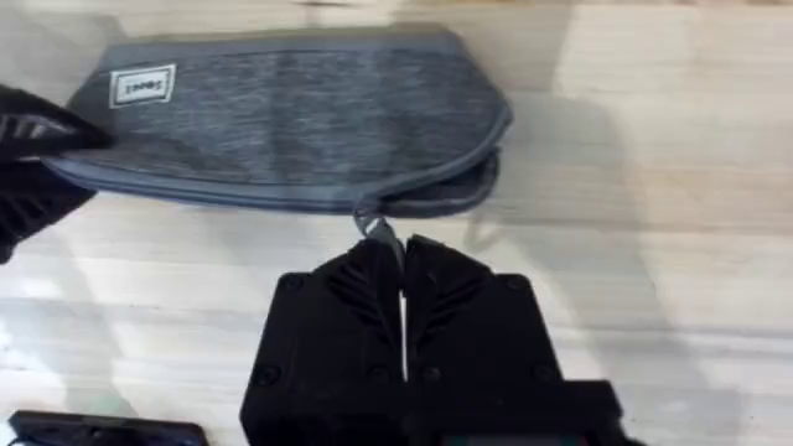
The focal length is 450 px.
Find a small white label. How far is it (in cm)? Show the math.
Pixel: (141, 86)
Edge pixels: (110, 89), (173, 83)
Size in the image = sqrt((173 - 110)**2 + (89 - 83)**2) = 63 px
Real size ~ 3.5 cm
Distance = focal length * real size / size in the image = 450 * 3.5 / 63 = 25.0 cm
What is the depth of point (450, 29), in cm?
24.8
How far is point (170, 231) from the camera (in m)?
0.334
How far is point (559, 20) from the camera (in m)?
0.241
